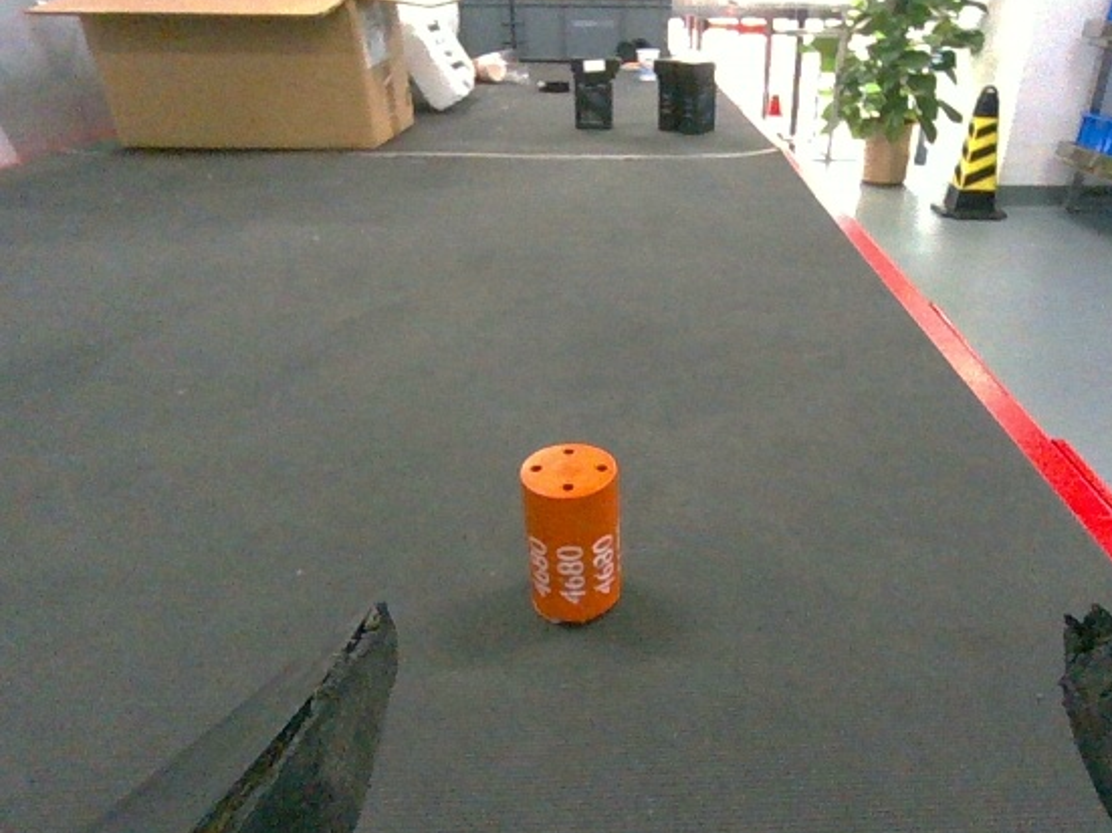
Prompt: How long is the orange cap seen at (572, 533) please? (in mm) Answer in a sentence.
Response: It's about 87mm long.

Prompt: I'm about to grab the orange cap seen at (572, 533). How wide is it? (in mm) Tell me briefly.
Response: About 44mm.

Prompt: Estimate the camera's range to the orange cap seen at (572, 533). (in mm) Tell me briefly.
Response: 366mm.

